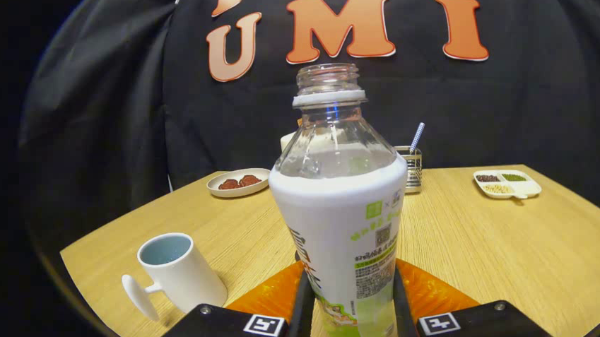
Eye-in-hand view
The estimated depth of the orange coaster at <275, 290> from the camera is 0.107 m.
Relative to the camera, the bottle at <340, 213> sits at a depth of 0.074 m.
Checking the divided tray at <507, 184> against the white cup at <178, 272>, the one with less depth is the white cup.
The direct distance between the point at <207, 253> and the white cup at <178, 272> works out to 0.164 m.
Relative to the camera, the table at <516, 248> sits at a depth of 0.187 m.
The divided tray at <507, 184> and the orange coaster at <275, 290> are 0.510 m apart.
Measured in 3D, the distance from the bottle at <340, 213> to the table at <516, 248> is 0.309 m.
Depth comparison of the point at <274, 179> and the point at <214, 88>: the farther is the point at <214, 88>.
